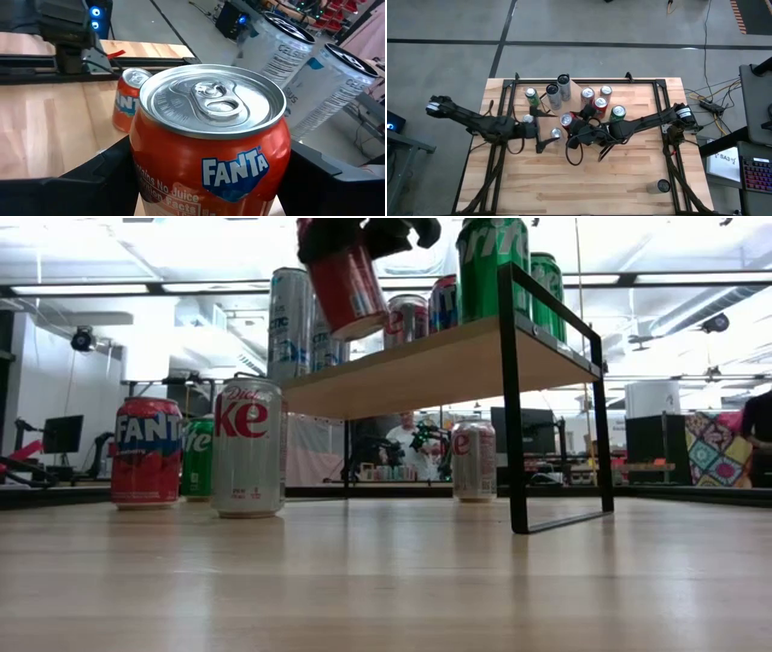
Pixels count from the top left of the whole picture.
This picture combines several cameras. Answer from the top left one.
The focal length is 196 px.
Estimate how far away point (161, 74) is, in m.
0.087
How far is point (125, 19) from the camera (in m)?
2.446
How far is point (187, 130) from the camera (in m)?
0.062
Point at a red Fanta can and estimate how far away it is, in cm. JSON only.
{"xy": [207, 141], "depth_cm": 6.3}
